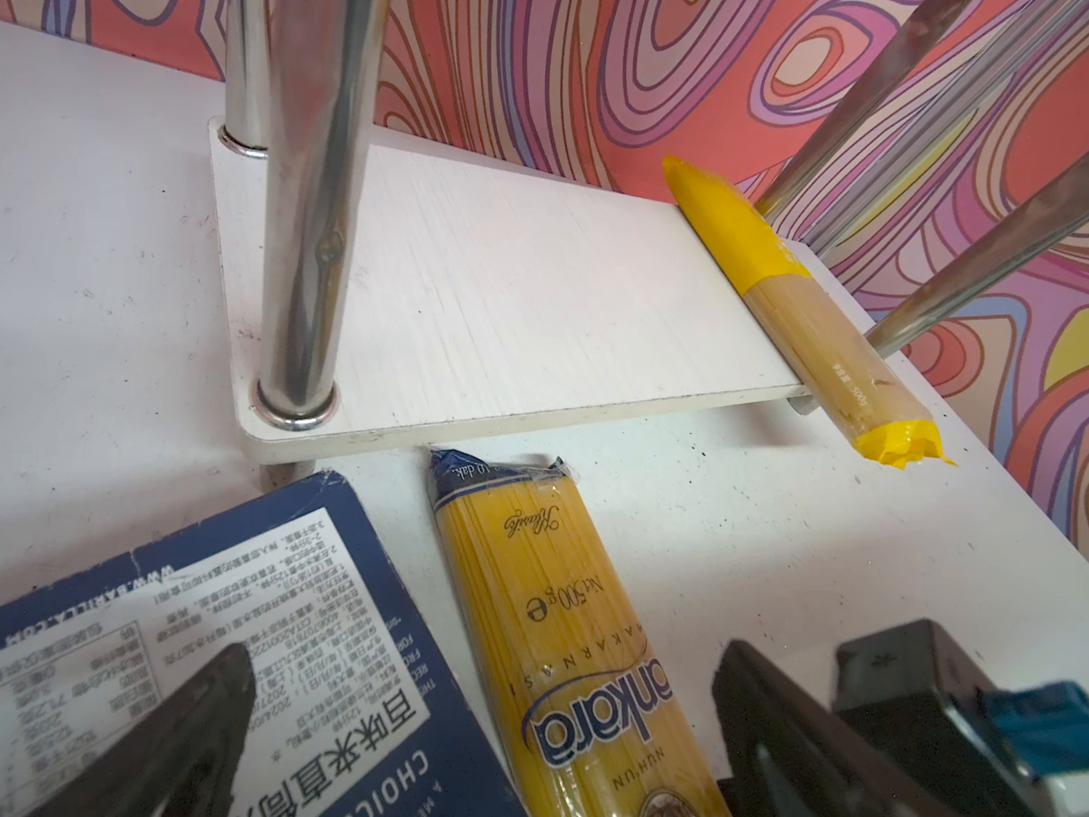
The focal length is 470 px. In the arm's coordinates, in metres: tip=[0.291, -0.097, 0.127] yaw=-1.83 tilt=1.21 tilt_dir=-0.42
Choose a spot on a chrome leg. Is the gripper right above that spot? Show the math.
Chrome leg: pixel (327, 36)
Going straight down, the gripper lands at: (415, 715)
Gap right in the picture: about -0.059 m
Gap up in the picture: about 0.091 m
Picture right, in the arm's axes = (cos(yaw), sin(yaw)) = (cos(-1.83), sin(-1.83)) = (-0.256, -0.967)
Picture up, in the arm's axes = (-sin(yaw), cos(yaw)) = (0.967, -0.256)
Move = gap right * picture right + gap up * picture up = -0.059 * (-0.256, -0.967) + 0.091 * (0.967, -0.256) = (0.103, 0.034) m
Target = tip + move = (0.291, -0.097) + (0.103, 0.034) = (0.394, -0.063) m
Length of the move = sqrt(0.103^2 + 0.034^2) = 0.108 m
Lined up (within 0.02 m)? 0.108 >= 0.02, so no
